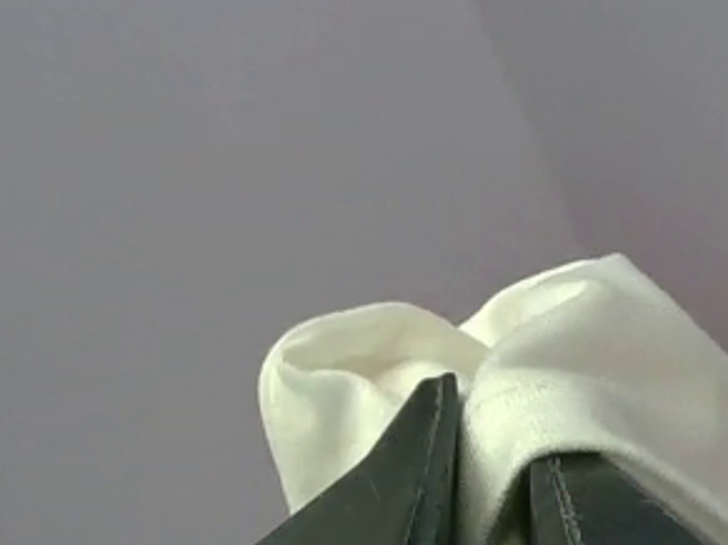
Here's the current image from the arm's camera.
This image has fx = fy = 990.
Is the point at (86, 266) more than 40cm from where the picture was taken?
Yes
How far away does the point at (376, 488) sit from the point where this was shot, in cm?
That's 9.9cm.
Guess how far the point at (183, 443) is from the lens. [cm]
It's 74.6cm away.
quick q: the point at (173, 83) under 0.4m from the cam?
No
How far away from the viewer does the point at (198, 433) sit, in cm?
I'd estimate 75.1cm.
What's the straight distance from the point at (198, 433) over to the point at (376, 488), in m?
I'd say 0.670m.
